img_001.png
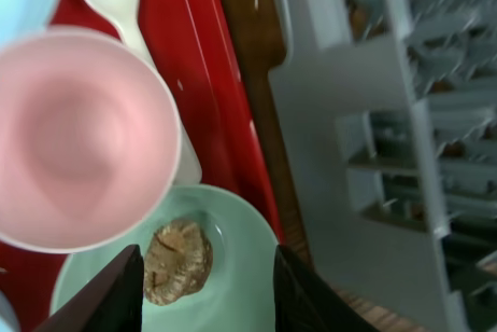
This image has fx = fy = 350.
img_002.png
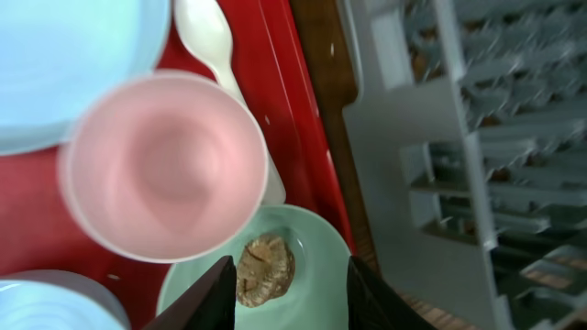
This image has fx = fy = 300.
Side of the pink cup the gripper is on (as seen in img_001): right
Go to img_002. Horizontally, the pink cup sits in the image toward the left.
